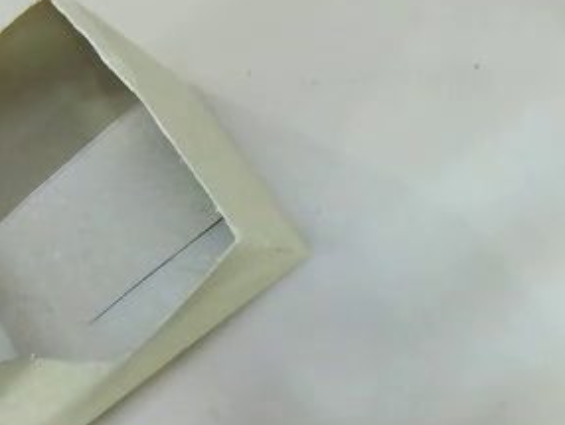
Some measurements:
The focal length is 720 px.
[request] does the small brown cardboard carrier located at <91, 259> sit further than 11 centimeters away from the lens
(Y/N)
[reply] Y
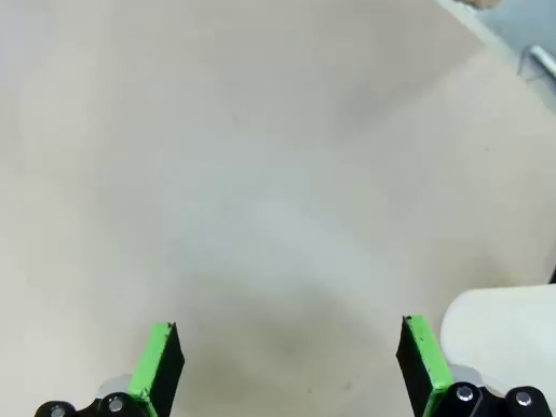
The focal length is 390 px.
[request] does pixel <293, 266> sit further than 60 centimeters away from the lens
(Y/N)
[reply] N
